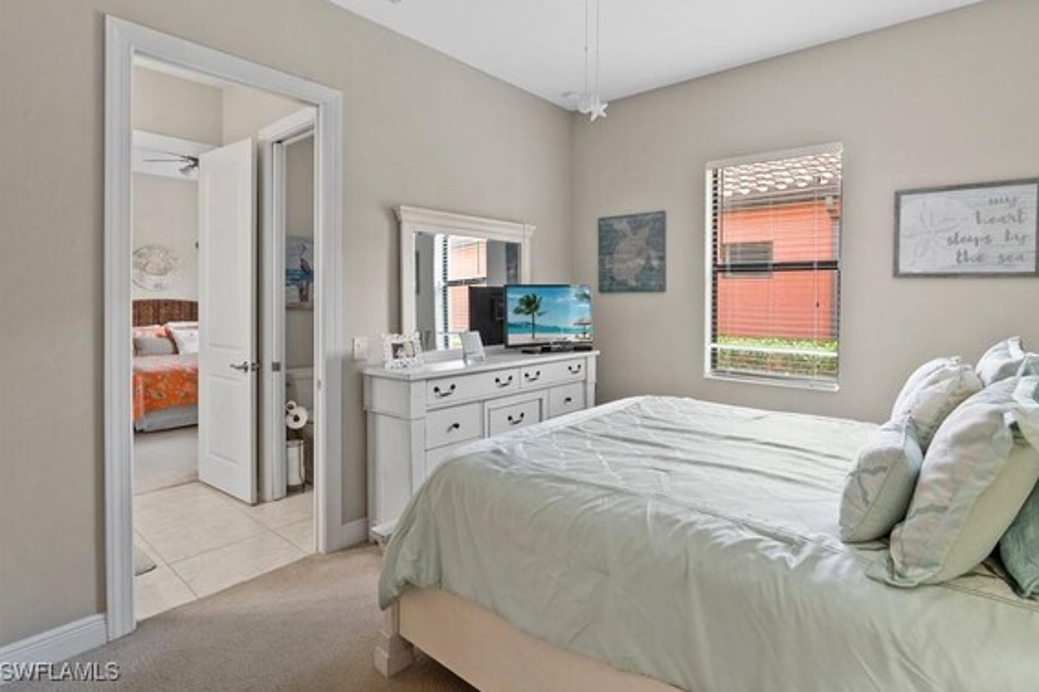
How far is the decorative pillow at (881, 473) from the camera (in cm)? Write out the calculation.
Opposite edges: (903, 418), (864, 543)
Real size ≈ 29.8 cm
Size in the image = √((903 - 864)² + (543 - 418)²) = 131 px
Focal length ≈ 550 px
Depth = focal length · real size / size in the image = 550 · 29.8 / 131 = 125.1 cm
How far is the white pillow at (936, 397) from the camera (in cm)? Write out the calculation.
Opposite edges: (974, 368), (914, 435)
Real size ≈ 25.1 cm
Size in the image = √((974 - 914)² + (435 - 368)²) = 90 px
Depth = focal length · real size / size in the image = 550 · 25.1 / 90 = 153.4 cm
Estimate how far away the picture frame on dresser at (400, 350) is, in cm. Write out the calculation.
Opposite edges: (382, 350), (422, 350)
Real size ≈ 21.8 cm
Size in the image = 422 - 382 = 40 px
Depth = focal length · real size / size in the image = 550 · 21.8 / 40 = 299.8 cm
